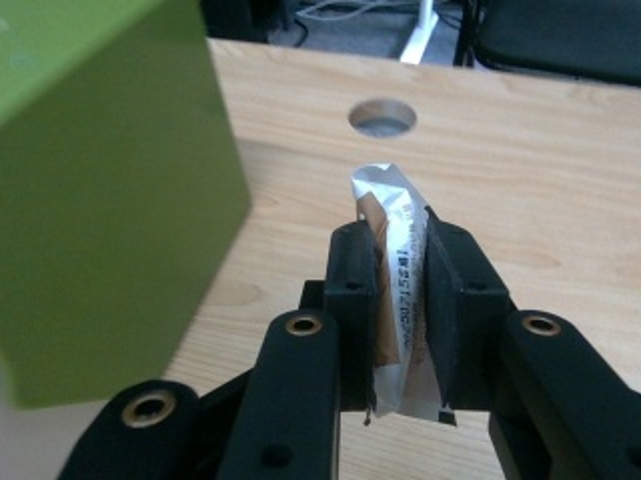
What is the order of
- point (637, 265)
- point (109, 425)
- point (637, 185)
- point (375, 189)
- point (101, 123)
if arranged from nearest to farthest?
1. point (109, 425)
2. point (375, 189)
3. point (101, 123)
4. point (637, 265)
5. point (637, 185)

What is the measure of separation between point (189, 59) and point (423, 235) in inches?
5.17

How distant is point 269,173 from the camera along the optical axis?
0.942ft

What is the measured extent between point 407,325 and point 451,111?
265 millimetres

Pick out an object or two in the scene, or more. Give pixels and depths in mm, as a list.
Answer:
- green lid (59, 191): 131 mm

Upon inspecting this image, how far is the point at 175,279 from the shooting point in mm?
198

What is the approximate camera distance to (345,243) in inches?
3.74

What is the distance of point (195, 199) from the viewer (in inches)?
7.98

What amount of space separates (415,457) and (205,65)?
0.613 feet

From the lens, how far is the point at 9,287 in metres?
0.120

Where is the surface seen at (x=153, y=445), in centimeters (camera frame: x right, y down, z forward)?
(-2.0, 2.5, 5.4)

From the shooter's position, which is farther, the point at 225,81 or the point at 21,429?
the point at 225,81

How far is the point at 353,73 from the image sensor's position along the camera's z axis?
0.362 metres

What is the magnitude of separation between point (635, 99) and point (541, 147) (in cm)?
10.4

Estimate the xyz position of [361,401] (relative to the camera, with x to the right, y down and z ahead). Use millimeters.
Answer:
(8, 30, 80)

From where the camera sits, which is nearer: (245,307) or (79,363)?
(79,363)

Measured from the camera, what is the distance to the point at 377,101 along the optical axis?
336 mm

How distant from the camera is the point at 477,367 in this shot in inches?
3.05
